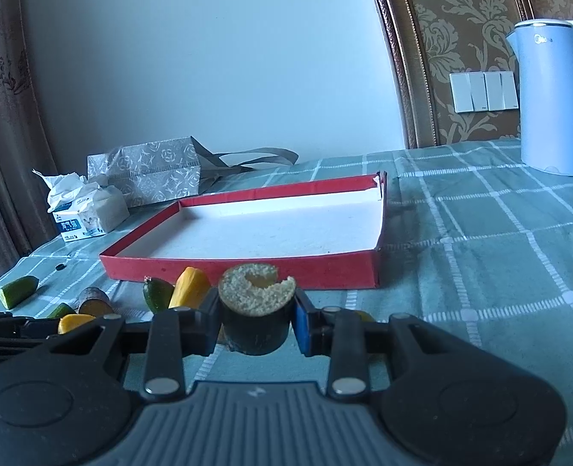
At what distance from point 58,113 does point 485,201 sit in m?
1.322

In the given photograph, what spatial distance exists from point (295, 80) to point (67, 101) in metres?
0.847

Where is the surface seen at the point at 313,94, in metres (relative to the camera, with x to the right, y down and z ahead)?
(0.073, -0.344, 0.747)

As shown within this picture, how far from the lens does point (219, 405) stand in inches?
2.04

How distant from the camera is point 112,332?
0.074m

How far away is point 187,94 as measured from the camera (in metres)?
0.814

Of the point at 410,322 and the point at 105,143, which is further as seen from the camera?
the point at 105,143

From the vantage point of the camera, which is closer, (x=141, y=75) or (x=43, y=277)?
(x=43, y=277)

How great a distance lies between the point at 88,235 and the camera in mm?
519

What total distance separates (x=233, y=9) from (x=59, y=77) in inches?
28.79

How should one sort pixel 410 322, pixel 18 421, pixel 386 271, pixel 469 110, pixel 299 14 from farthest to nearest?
pixel 299 14 > pixel 469 110 > pixel 386 271 > pixel 410 322 > pixel 18 421

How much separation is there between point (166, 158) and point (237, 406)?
602mm

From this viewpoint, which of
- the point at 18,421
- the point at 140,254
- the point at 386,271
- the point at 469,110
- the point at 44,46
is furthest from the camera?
the point at 44,46

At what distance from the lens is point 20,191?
0.803 metres

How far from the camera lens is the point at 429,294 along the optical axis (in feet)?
0.724

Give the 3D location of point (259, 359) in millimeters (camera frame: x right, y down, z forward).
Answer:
(-17, 85, 202)

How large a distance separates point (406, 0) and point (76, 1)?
1.068 m

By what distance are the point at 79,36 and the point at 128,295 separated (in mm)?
1039

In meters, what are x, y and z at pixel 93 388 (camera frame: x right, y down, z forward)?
(-0.037, 0.032, 0.049)

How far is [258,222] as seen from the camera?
415 mm

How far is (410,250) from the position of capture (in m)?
0.280

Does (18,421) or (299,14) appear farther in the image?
(299,14)

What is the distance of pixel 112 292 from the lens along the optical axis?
320 millimetres
